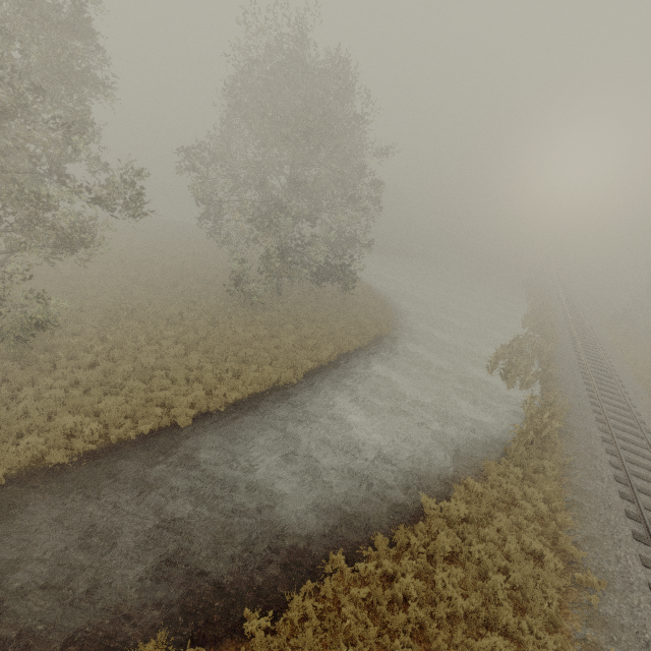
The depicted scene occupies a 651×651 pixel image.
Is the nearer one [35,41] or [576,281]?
[35,41]

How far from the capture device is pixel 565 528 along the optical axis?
36.0 ft

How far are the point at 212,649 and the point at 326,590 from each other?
8.97 feet

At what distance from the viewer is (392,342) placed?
937 inches

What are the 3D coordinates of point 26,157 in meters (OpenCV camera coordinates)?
(-12.72, -7.17, 13.87)

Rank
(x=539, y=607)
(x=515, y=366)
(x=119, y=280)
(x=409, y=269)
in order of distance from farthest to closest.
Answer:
(x=409, y=269) → (x=119, y=280) → (x=515, y=366) → (x=539, y=607)

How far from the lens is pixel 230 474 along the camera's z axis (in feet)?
36.3

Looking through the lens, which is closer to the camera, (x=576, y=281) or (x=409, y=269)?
(x=409, y=269)

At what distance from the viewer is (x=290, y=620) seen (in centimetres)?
758

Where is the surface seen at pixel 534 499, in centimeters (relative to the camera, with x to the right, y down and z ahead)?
(765, 639, 1191)

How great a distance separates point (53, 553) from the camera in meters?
8.06

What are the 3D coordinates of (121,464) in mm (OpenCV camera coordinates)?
(-6672, 4542, 10648)

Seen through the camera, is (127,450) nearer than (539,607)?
No

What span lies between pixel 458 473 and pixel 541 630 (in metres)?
5.03

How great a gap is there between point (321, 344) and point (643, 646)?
16320 mm

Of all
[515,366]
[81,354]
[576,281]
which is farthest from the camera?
[576,281]

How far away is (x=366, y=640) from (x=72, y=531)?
7.88 meters

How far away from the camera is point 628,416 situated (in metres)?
17.9

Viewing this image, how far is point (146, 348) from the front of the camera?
54.0 feet

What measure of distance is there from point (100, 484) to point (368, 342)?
1670 centimetres

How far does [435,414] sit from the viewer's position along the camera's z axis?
54.3ft
